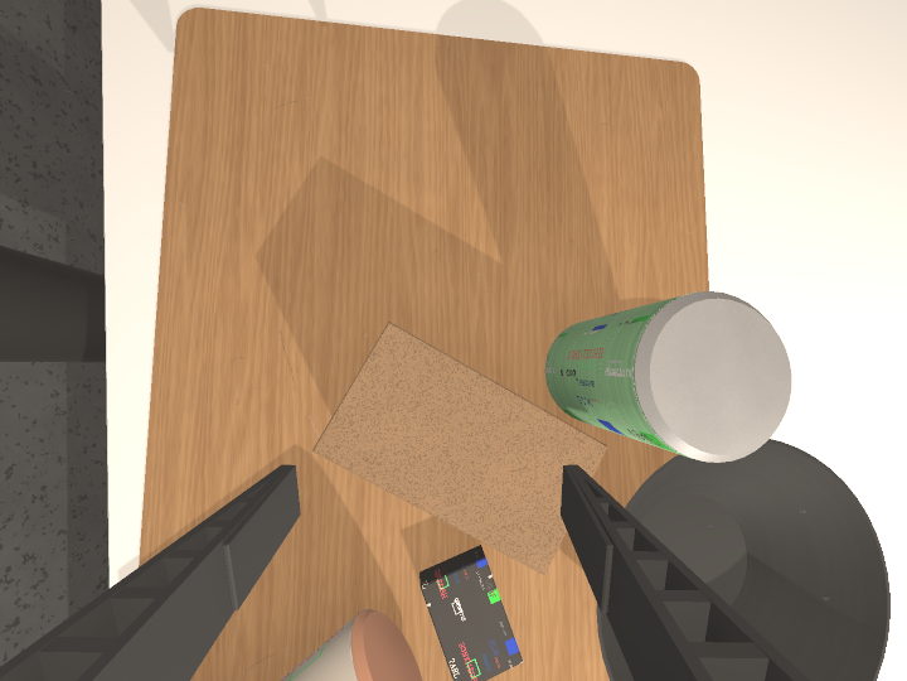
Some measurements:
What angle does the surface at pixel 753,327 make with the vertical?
About 90°
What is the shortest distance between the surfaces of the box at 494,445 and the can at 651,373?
About 0.9 cm
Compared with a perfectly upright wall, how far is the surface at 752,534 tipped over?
About 50°
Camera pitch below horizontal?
About 82°
